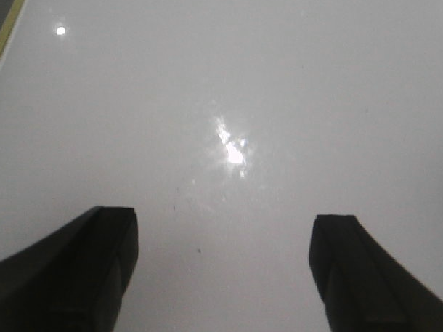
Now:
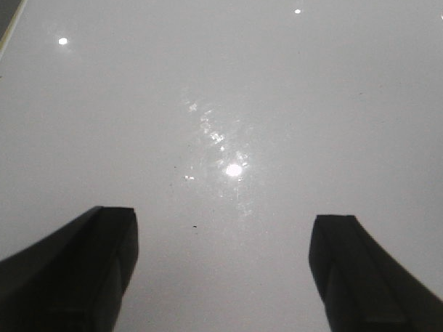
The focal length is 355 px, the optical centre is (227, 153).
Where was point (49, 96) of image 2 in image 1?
[48, 117]
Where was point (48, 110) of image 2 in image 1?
[47, 132]
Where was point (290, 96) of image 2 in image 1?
[293, 113]
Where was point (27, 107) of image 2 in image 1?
[26, 129]
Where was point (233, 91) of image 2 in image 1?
[235, 108]
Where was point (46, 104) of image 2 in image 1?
[44, 126]
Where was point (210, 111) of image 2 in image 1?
[212, 131]
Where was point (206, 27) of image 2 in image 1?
[205, 38]
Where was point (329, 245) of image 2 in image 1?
on the gripper
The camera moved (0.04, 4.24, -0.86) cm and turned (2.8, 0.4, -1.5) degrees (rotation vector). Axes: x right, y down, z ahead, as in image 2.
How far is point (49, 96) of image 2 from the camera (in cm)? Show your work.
Same point in image 1: (48, 117)
Lens distortion: small
Without the rotation = (48, 117) rotated by (-2.8, -0.4, 1.5) degrees = (46, 130)
Disparity in y = 130 - 96 = 34 px
Pixels from centre = 130 - 153 = -23 px
Depth = (focal length × move down - pixels from centre × move ahead) / disparity = (355 × 4.24 - (-23) × (-0.86)) / 34 = (1505.2 - 19.78) / 34 = 1485.42 / 34 = 43.7 cm
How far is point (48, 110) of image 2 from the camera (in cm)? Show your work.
Same point in image 1: (47, 132)
Lens distortion: small
Without the rotation = (47, 132) rotated by (-2.8, -0.4, 1.5) degrees = (45, 145)
Disparity in y = 145 - 110 = 35 px
Pixels from centre = 145 - 153 = -8 px
Depth = (focal length × move down - pixels from centre × move ahead) / disparity = (355 × 4.24 - (-8) × (-0.86)) / 35 = (1505.2 - 6.88) / 35 = 1498.32 / 35 = 42.8 cm
